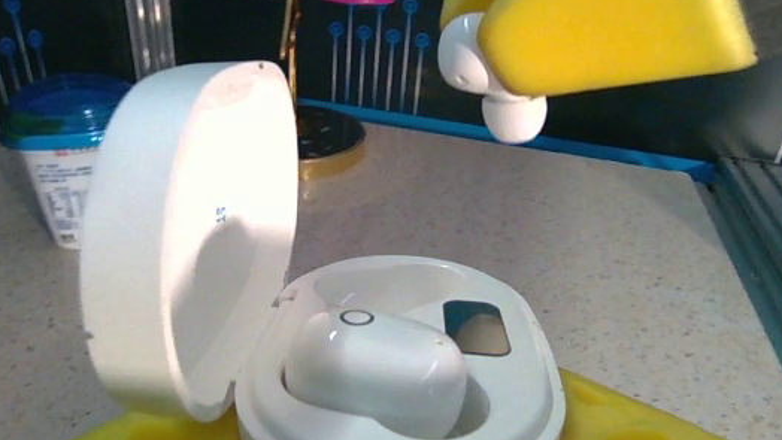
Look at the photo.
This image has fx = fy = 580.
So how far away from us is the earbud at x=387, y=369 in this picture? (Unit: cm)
Roughly 6.2 centimetres
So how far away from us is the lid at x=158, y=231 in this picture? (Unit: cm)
Roughly 4.9 centimetres
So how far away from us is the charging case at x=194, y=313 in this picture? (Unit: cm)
Roughly 7.3 centimetres
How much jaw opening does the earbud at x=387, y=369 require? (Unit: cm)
Roughly 1.2 centimetres
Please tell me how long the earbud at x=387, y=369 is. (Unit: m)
Roughly 0.020 metres
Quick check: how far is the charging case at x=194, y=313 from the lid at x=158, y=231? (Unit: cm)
Roughly 2.8 centimetres
